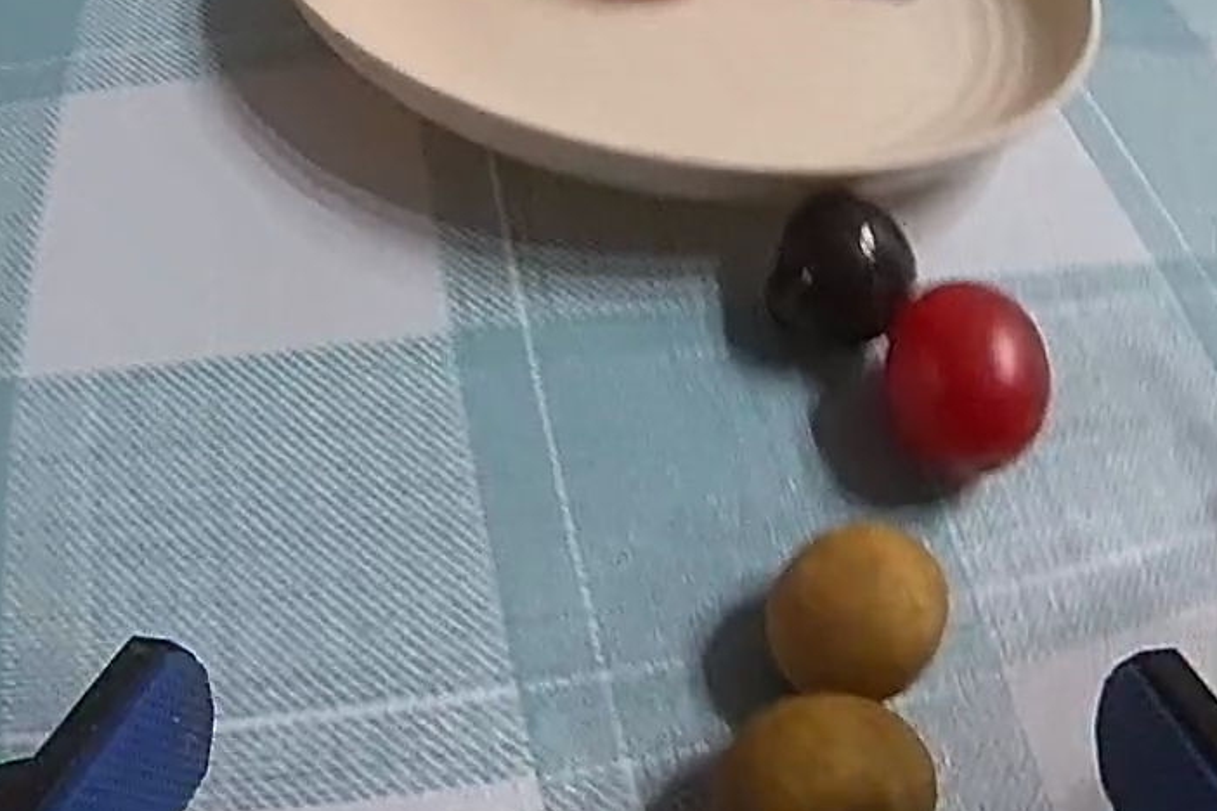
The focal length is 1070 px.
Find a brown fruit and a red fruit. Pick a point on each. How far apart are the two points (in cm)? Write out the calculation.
Brown fruit: at (820, 791), depth ≈ 11.8 cm
Red fruit: at (964, 361), depth ≈ 16.0 cm
Offset across the image ≈ 5.8 cm
Depth offset = 16.0 − 11.8 = 4.2 cm
Distance = √(offset across the image² + depth offset²) = √(5.8² + 4.2²) = 7.2 cm
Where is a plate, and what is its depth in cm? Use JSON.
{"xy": [753, 80], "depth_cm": 22.5}
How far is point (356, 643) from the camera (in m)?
0.145
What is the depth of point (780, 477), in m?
0.172
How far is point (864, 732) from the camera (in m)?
0.124
